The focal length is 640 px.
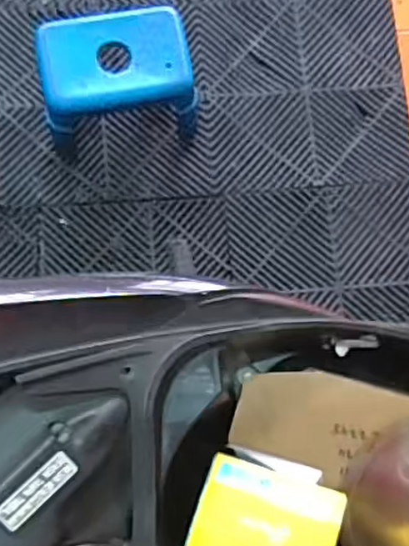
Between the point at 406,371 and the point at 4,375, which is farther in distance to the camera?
the point at 406,371

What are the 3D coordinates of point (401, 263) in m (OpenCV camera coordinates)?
(0.387, -0.012, 1.265)

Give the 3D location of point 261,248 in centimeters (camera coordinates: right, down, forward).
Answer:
(11.0, -4.0, 125.0)

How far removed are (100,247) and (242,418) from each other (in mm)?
749

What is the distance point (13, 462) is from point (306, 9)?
125.9cm

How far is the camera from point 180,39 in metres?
1.194

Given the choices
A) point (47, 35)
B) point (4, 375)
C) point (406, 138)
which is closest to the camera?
point (4, 375)

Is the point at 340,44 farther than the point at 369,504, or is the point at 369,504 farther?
the point at 340,44

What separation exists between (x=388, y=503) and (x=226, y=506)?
0.523 feet

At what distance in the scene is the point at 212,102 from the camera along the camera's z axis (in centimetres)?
132.9

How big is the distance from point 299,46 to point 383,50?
7.02 inches

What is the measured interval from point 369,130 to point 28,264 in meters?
0.728

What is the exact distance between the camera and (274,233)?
1.261m

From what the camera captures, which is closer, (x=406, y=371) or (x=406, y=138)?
(x=406, y=371)

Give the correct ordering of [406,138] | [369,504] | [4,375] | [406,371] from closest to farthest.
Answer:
[4,375], [369,504], [406,371], [406,138]

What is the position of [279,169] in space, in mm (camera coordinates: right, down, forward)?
(148, -194, 1299)

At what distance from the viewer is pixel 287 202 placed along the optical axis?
1.279 m

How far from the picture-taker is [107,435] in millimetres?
412

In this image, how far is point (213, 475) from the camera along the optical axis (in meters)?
0.448

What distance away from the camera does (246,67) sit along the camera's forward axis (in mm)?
1373

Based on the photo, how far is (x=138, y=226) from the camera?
1248 mm

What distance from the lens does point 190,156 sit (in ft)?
4.253

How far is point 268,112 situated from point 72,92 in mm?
387
